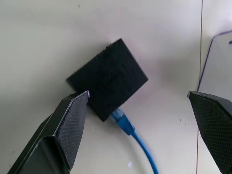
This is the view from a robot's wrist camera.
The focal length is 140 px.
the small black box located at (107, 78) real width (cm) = 4.6
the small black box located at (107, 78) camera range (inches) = 4.2
